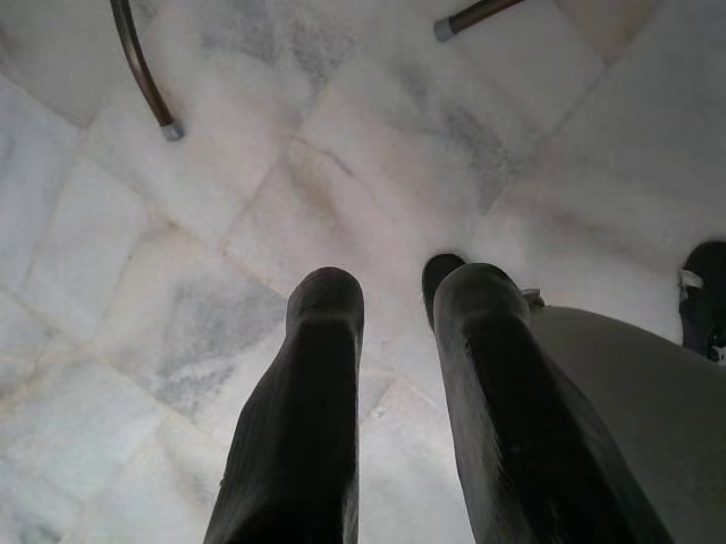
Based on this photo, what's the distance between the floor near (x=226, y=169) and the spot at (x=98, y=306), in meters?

approx. 0.275 m

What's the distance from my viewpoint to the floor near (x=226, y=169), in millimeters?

approx. 608 mm

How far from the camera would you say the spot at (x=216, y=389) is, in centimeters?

approx. 63.9 cm

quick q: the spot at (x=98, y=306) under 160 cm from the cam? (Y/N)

Y

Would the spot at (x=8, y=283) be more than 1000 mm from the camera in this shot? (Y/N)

N

